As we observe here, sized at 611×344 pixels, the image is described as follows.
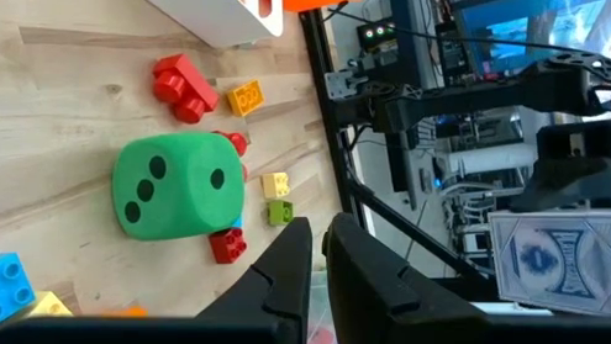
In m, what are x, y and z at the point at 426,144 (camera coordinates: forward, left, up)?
(1.396, -0.411, 0.094)

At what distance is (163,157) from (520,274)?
26.8 cm

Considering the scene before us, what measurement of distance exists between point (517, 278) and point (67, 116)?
346 mm

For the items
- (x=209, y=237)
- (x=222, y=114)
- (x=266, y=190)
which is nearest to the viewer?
(x=209, y=237)

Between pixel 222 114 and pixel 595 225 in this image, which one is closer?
pixel 595 225

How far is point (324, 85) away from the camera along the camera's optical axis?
0.76 m

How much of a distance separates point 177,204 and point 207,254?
5.59 inches

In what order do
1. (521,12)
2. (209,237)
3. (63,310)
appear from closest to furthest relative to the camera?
(63,310), (209,237), (521,12)

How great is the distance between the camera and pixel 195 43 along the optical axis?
43.8 cm

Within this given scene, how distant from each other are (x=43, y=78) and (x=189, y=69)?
0.426 ft

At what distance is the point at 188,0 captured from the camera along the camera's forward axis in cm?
37.2

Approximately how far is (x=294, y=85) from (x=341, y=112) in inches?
5.40

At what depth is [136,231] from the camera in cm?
29.8

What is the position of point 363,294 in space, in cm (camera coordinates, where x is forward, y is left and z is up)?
(7.0, -1.0, -2.1)

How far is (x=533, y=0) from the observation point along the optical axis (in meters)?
1.01

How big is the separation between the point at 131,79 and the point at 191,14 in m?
0.10

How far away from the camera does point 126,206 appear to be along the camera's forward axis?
300mm

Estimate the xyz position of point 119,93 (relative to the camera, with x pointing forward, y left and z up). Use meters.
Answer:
(0.330, 0.160, 0.068)

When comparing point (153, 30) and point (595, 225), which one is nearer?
point (595, 225)

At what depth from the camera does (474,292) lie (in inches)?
29.18

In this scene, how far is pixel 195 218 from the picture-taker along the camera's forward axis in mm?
285

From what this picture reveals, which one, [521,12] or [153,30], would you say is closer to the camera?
[153,30]

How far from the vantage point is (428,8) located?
1.31 m
